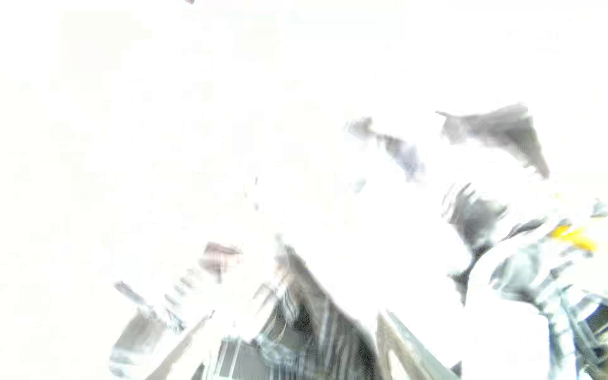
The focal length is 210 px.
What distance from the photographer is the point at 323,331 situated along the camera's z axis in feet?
0.237

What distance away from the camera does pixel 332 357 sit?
2.56 inches

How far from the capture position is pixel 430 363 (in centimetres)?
5.8

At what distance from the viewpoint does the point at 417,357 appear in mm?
60

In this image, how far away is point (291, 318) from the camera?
0.078m

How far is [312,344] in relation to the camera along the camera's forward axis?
0.067 metres

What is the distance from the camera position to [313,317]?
77mm

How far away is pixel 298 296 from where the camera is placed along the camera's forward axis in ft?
0.288
